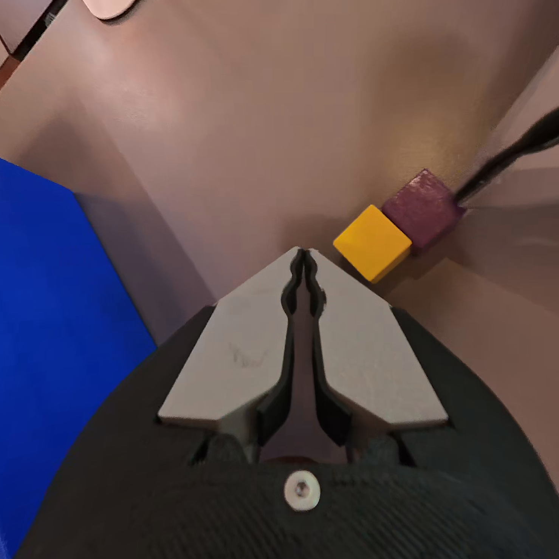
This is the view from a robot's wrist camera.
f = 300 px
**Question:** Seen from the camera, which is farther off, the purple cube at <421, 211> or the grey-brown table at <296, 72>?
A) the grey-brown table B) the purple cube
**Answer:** A

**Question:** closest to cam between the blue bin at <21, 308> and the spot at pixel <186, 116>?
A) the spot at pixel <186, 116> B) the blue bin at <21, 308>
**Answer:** B

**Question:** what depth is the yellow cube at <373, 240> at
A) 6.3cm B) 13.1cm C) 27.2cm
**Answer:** B

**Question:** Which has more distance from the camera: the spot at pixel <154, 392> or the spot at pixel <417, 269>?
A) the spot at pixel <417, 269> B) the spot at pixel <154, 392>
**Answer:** A

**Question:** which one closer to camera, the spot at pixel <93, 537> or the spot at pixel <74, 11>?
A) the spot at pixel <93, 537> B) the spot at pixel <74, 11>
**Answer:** A

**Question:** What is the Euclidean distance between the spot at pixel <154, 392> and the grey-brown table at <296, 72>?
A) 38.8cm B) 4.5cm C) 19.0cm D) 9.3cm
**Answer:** C

